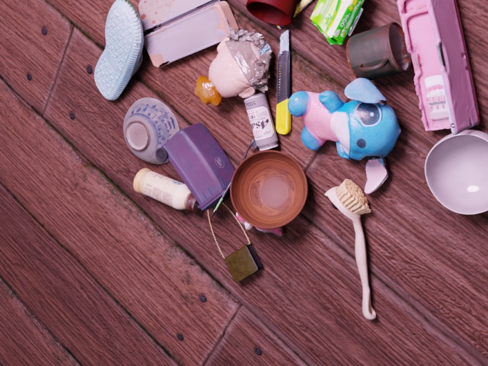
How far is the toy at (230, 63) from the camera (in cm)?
120.2
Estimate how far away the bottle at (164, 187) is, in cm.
136.6
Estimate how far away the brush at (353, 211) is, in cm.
115.9
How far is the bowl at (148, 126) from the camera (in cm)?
137.1
